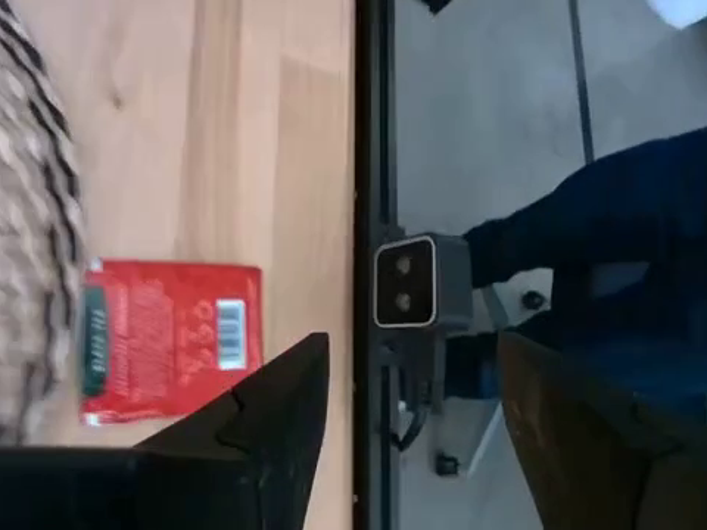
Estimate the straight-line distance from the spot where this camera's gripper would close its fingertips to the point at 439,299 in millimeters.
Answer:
119

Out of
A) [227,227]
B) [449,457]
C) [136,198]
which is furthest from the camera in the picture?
[449,457]

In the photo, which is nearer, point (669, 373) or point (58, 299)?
point (58, 299)

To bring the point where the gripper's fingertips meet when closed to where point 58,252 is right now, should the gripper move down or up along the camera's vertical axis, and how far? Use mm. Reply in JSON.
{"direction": "up", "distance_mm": 25}

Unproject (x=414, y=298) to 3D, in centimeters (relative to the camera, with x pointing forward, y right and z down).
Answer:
(23.4, 3.0, 1.6)

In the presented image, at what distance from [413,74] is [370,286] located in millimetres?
1154

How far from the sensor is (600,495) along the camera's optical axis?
62mm

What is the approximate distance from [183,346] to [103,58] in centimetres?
13.3

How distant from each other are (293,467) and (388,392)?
0.180m

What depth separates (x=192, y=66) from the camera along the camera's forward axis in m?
0.234

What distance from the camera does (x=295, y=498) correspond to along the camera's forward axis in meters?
0.086

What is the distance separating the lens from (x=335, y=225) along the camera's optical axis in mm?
268

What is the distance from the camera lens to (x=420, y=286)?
0.761ft

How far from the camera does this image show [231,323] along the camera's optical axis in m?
0.219

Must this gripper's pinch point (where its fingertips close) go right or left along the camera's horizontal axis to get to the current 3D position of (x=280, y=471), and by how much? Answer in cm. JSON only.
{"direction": "left", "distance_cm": 2.2}

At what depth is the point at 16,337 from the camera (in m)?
0.174

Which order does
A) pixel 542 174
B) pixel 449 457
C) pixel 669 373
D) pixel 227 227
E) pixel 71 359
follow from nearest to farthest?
pixel 71 359 → pixel 227 227 → pixel 669 373 → pixel 449 457 → pixel 542 174

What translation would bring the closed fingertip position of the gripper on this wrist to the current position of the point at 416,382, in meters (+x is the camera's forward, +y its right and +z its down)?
(0.132, 0.021, 0.039)

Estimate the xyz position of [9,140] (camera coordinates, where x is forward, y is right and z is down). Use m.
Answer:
(0.183, -0.133, -0.048)

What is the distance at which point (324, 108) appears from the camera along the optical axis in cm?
27.8

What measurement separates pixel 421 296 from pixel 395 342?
3.1 cm

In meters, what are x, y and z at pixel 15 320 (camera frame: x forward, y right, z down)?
(0.175, -0.125, 0.020)

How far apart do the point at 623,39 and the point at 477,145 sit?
1.234m

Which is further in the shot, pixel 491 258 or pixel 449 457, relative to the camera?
pixel 449 457

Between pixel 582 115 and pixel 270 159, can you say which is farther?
pixel 582 115

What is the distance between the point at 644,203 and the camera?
0.664 m

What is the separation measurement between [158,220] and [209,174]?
35mm
